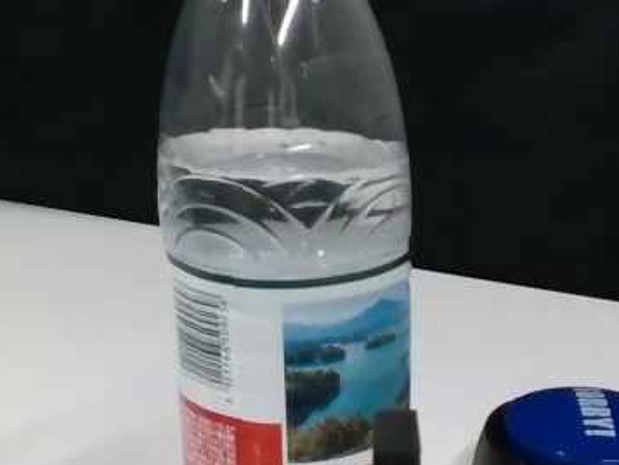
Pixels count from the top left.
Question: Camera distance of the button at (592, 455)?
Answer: 13.7 in, roughly.

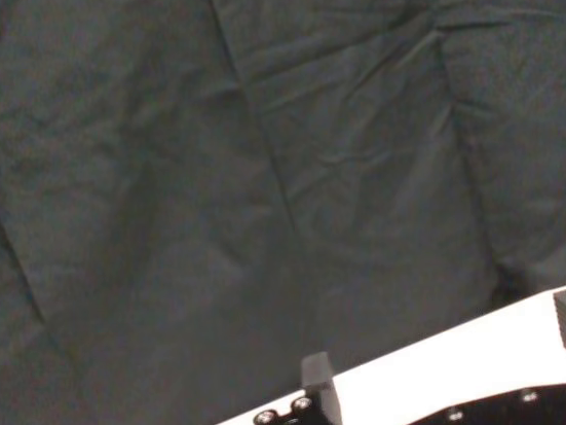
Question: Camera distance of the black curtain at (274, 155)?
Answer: 18.9 in, roughly.

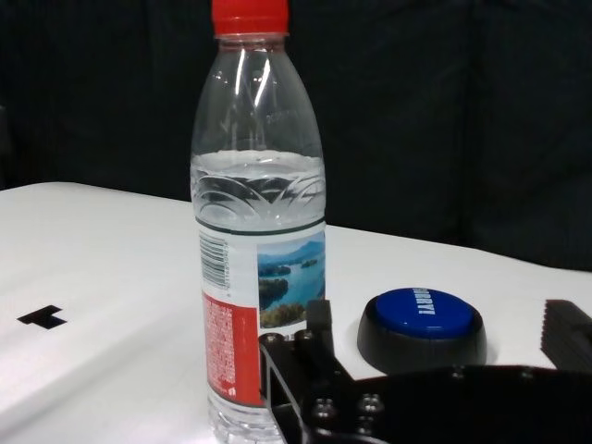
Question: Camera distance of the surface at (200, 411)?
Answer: 12.9 in, roughly.

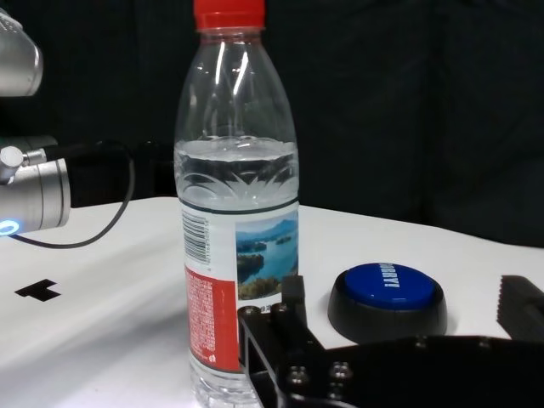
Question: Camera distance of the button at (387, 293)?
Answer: 14.2 in, roughly.

